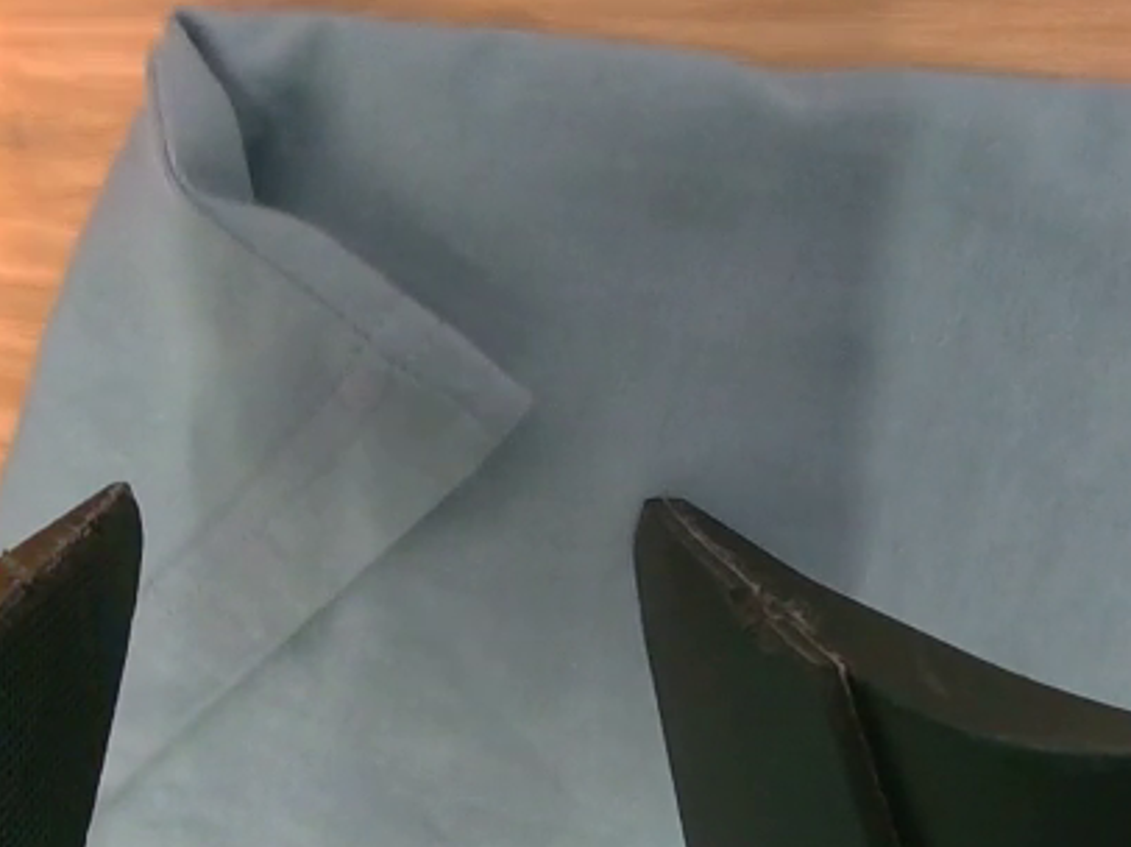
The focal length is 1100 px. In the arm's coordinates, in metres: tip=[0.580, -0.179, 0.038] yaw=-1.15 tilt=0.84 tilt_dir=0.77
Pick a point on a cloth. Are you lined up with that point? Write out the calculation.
Cloth: at (424, 296)
Going straight down, the gripper lands at: (436, 491)
Gap right in the picture: about -0.001 m
Gap up in the picture: about 0.029 m
Picture right, in the arm's axes = (cos(yaw), sin(yaw)) = (cos(-1.15), sin(-1.15)) = (0.408, -0.913)
Picture up, in the arm's axes = (-sin(yaw), cos(yaw)) = (0.913, 0.408)
Move = gap right * picture right + gap up * picture up = -0.001 * (0.408, -0.913) + 0.029 * (0.913, 0.408) = (0.026, 0.013) m
Target = tip + move = (0.580, -0.179) + (0.026, 0.013) = (0.606, -0.166) m
Distance to move = sqrt(0.026^2 + 0.013^2) = 0.029 m
Lined up (within 0.02 m)? 0.029 >= 0.02, so no
